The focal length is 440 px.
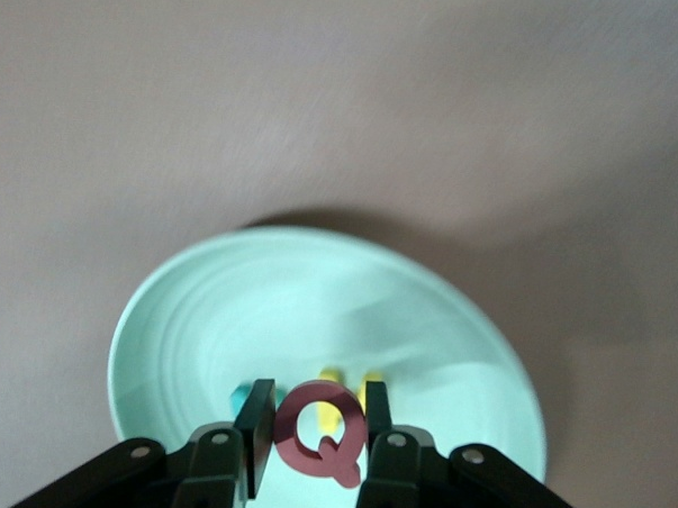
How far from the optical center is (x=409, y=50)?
6.20 inches

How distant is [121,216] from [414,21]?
0.156 meters

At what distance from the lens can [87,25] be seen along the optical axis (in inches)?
7.18

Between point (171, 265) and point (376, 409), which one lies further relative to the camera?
point (171, 265)

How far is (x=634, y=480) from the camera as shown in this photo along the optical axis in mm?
191

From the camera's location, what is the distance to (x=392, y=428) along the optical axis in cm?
12.6

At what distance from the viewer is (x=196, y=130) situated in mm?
187

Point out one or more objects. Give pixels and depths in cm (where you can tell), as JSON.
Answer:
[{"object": "plate", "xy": [208, 317], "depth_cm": 21.1}, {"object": "teal letter", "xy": [240, 399]}]

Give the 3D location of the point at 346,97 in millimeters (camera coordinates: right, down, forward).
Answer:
(3, -60, 168)

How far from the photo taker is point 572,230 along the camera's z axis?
16.4 cm

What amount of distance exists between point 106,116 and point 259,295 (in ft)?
0.343

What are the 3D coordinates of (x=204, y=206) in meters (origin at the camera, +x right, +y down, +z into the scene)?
(-0.061, -0.021, 0.197)

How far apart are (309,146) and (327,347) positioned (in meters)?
0.090

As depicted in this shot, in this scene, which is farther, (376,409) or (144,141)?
(144,141)

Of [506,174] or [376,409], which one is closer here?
[376,409]

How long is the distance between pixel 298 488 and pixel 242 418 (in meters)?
0.129

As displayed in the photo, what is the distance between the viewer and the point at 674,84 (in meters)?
0.142

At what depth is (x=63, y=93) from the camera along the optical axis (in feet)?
0.640
